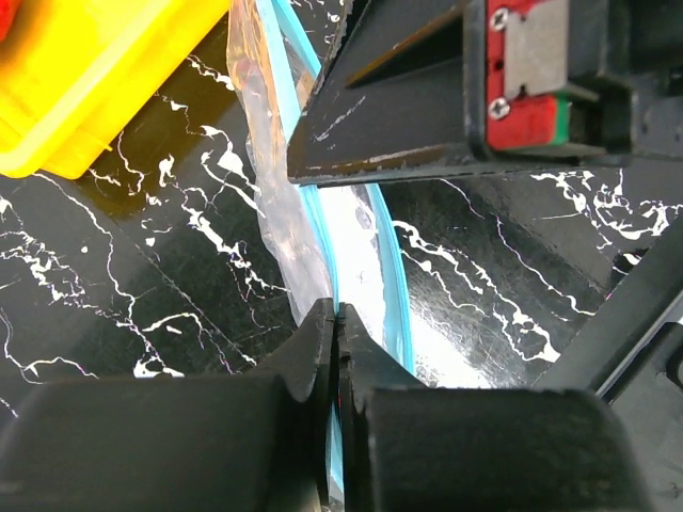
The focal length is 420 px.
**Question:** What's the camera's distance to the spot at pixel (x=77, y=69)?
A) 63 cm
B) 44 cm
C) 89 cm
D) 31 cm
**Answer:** D

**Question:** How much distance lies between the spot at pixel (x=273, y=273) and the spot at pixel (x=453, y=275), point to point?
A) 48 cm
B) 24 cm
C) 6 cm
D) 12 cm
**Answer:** D

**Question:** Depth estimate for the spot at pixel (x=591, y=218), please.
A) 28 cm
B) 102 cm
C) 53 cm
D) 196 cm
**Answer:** A

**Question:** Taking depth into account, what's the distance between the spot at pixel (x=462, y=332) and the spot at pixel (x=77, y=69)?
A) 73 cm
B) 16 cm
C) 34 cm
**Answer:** C

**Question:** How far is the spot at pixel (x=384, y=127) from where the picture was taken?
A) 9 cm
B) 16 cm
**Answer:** A

